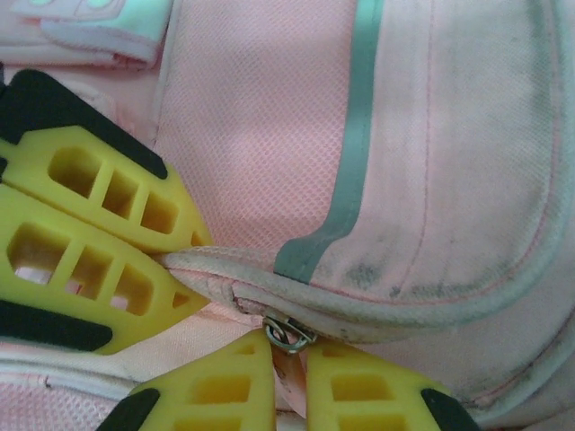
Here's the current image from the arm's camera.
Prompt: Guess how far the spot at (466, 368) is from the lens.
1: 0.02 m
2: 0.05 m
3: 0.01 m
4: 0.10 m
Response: 4

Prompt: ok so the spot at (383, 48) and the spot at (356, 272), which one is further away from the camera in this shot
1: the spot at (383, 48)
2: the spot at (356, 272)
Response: 1

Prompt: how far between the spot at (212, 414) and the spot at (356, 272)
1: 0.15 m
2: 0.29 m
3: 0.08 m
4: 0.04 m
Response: 4

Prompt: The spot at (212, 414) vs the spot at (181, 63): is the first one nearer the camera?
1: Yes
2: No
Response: 1

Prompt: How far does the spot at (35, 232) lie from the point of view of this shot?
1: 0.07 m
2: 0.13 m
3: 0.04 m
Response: 1

